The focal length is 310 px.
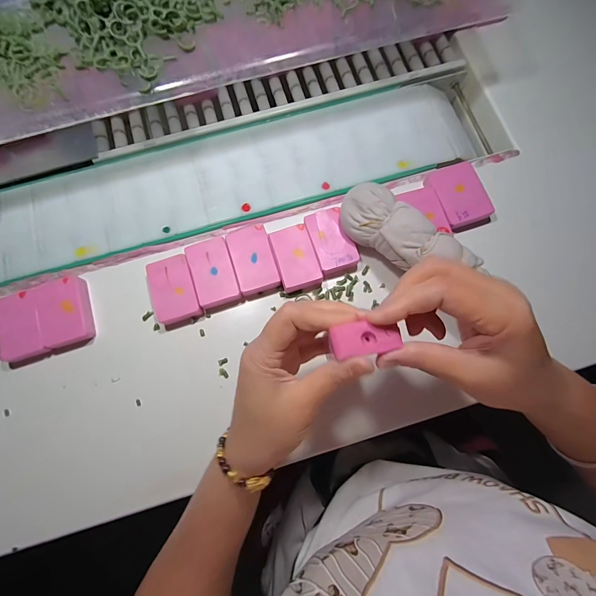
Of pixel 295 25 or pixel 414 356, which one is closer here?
pixel 414 356

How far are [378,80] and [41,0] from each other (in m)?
0.37

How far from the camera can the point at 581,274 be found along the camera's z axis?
973 mm

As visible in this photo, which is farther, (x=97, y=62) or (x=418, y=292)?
(x=97, y=62)

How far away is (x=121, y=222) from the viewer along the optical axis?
0.36m

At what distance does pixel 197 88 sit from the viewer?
0.979 ft

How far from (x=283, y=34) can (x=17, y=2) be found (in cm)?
26.4

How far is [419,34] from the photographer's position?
311mm

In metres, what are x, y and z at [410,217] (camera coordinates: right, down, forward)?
(0.107, -0.076, 0.296)

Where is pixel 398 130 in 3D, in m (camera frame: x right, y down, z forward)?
(0.122, -0.204, 0.382)

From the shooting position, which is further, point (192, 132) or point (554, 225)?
point (554, 225)

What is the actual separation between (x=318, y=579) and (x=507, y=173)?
1165mm

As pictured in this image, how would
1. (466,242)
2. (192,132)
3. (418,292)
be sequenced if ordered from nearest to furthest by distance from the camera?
(418,292) < (192,132) < (466,242)

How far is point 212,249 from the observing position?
0.34m

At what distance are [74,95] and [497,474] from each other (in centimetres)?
62.8

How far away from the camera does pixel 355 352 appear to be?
0.652ft

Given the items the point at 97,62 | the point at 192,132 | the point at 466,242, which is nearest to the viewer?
the point at 97,62

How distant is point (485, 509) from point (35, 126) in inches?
19.17

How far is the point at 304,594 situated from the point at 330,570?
0.02 metres

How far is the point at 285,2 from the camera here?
29.7 centimetres

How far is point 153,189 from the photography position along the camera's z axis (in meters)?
0.37

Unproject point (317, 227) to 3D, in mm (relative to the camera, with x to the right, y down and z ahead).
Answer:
(21, -77, 343)

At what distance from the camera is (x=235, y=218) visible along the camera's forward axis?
361mm
